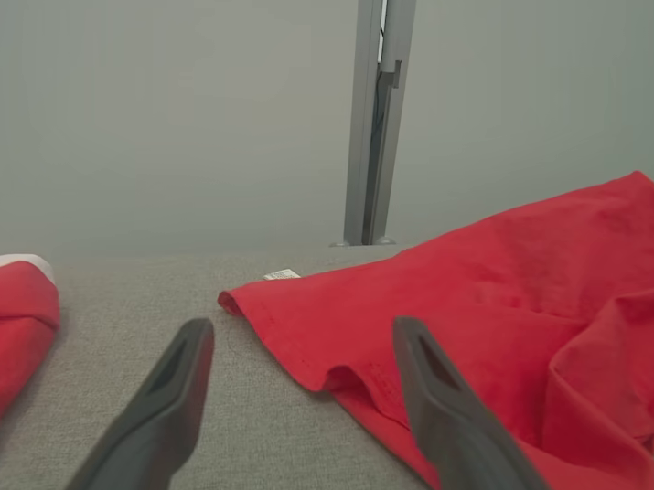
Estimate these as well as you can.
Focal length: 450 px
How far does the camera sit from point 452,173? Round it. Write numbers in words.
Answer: seventy-one centimetres
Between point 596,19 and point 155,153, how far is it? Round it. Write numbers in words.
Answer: sixty-two centimetres
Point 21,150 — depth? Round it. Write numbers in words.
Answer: sixty centimetres
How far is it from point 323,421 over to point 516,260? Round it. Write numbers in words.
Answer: twenty centimetres
